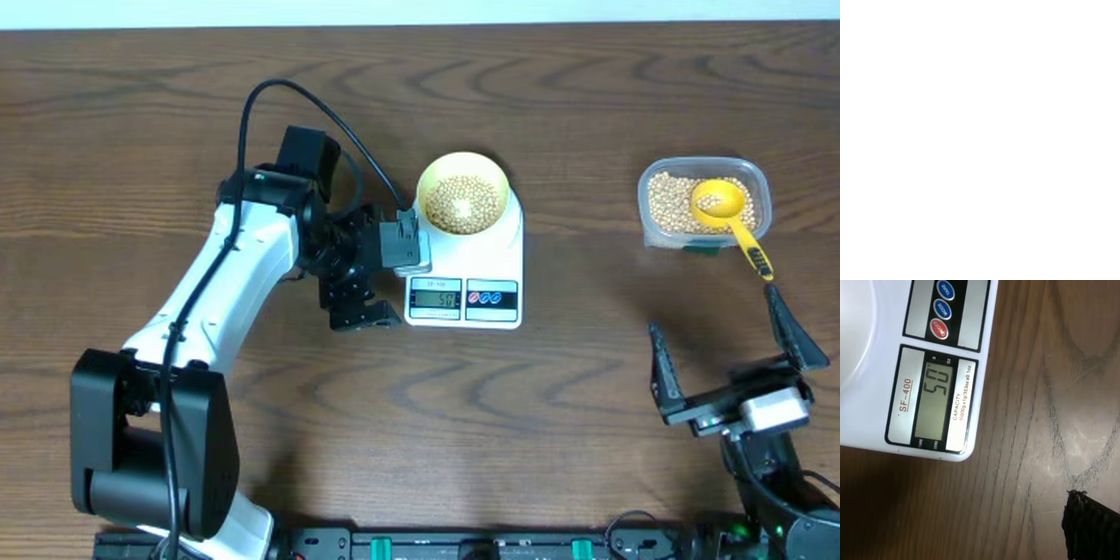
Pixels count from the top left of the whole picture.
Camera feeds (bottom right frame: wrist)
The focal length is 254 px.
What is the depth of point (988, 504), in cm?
19.3
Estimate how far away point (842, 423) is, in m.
0.159
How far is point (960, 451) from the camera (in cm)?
17.5
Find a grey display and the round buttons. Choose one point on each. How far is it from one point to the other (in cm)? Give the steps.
Grey display: at (937, 397), depth ≈ 17.5 cm
Round buttons: at (940, 310), depth ≈ 17.9 cm
Offset across the image ≈ 6.2 cm
Depth offset = 17.9 - 17.5 = 0.4 cm
Straight-line distance = sqrt(offset across the image^2 + depth offset^2) = sqrt(6.2^2 + 0.4^2) = 6.2 cm
